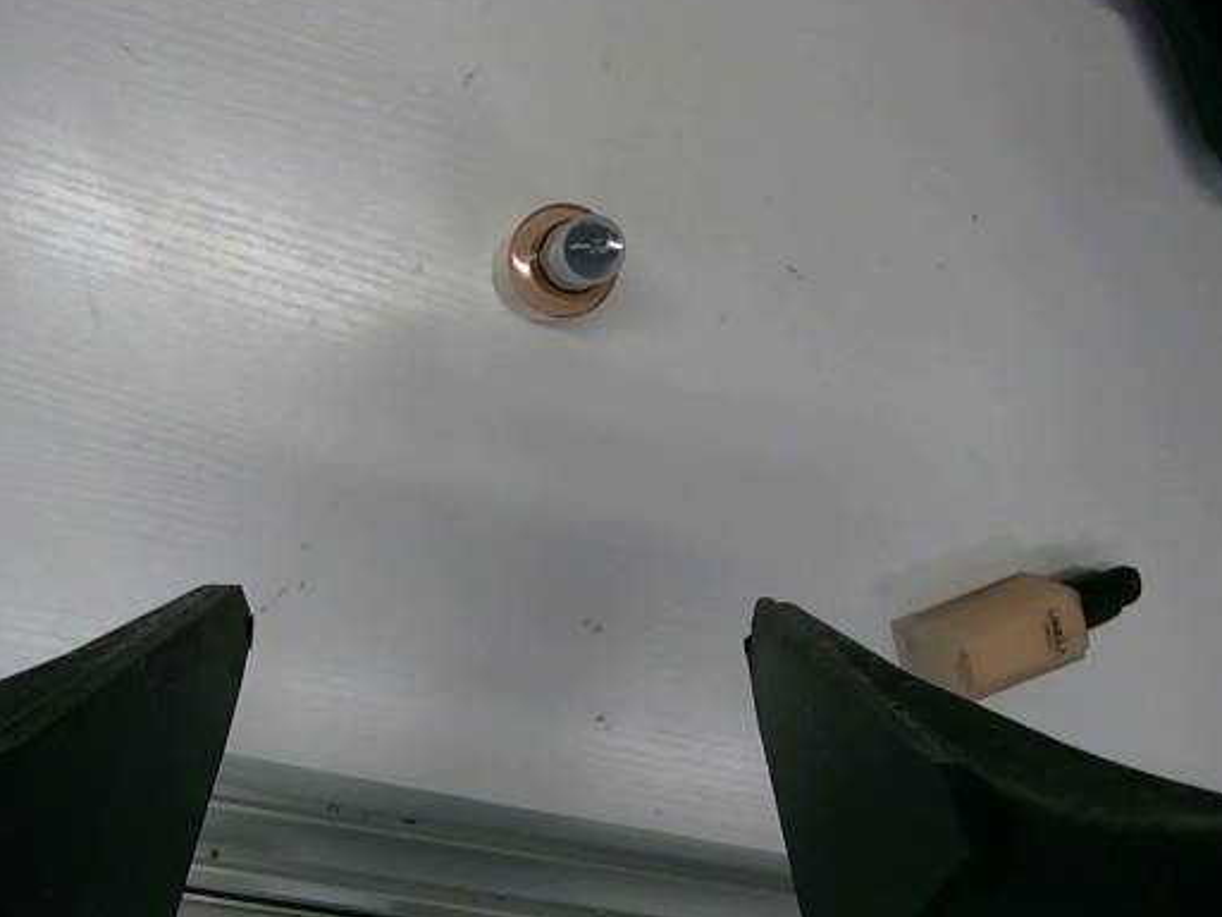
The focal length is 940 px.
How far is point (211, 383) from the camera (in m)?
0.34
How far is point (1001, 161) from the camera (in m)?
0.37
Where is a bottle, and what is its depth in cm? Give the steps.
Pixel: (1015, 631)
Opposite edges: (1005, 581), (1041, 674)
Span in the image = √((1041 − 1005)² + (674 − 581)²) = 100 px
True span ≈ 4.0 cm
Distance from the camera = focal length × true span / span in the image = 940 × 4.0 / 100 = 37.6 cm
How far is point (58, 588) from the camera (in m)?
0.35
